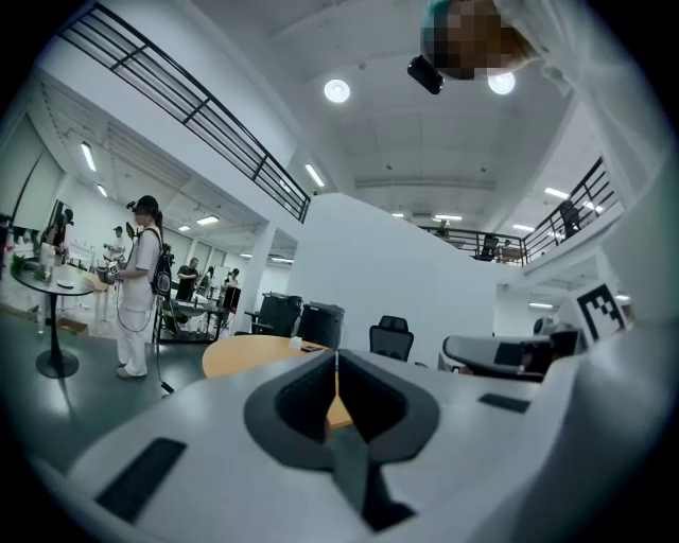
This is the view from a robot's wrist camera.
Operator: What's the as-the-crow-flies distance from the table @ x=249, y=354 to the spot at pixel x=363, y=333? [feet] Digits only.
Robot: 7.0
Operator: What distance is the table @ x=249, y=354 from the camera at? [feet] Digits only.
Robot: 2.5
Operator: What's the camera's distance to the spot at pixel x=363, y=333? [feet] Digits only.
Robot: 8.6
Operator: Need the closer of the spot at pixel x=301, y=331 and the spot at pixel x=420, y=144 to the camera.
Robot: spot at pixel x=301, y=331
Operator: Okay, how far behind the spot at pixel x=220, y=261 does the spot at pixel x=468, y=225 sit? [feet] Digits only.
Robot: 3.4
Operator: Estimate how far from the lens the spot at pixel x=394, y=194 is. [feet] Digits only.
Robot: 20.9
